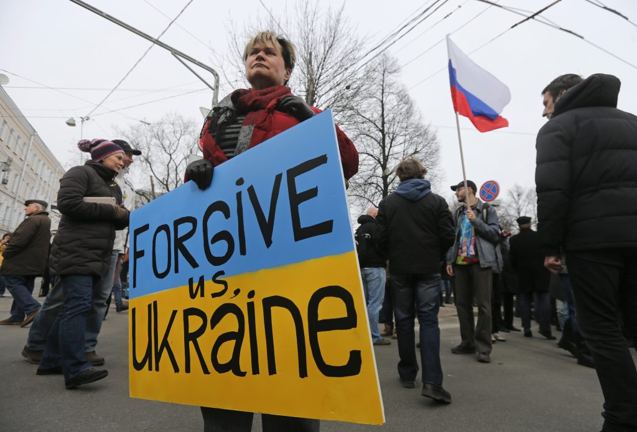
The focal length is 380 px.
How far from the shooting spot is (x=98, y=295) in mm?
3391

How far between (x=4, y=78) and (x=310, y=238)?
690cm

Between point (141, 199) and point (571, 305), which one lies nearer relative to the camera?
point (571, 305)

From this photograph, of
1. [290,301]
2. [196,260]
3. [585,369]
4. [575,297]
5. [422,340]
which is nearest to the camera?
[290,301]

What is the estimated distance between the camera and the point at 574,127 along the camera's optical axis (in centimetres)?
214

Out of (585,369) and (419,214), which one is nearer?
(419,214)

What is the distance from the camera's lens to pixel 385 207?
3518 millimetres

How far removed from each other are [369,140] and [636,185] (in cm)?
1806

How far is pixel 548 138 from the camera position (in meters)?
2.18

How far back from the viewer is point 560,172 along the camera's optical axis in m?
2.09

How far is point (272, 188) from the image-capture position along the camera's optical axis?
1.22 meters

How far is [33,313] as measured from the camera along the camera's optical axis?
534 centimetres

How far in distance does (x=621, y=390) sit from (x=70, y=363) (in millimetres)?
3365

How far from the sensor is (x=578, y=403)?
2.85 metres

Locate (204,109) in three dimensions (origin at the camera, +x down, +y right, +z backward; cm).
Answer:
(-207, -223, -737)

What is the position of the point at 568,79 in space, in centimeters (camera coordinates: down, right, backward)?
(-99, 181, -273)

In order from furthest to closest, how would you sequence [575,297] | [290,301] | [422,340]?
[422,340] > [575,297] > [290,301]

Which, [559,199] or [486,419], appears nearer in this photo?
[559,199]

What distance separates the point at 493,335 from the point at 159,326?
5.49 meters

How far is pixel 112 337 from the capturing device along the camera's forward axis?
16.3 ft

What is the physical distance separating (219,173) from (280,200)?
35 cm

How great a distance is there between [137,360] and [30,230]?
5.06m

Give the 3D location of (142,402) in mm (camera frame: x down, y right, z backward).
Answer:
(1312, -1240, -2658)
